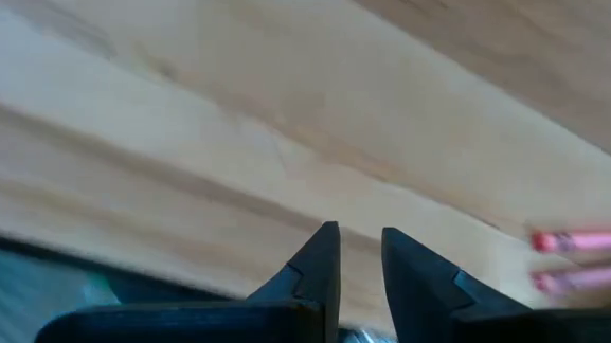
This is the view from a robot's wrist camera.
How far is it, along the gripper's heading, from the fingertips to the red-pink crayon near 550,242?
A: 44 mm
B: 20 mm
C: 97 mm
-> A
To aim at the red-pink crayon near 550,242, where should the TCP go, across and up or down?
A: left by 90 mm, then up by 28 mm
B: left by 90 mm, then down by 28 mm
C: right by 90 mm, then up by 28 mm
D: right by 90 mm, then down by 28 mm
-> D
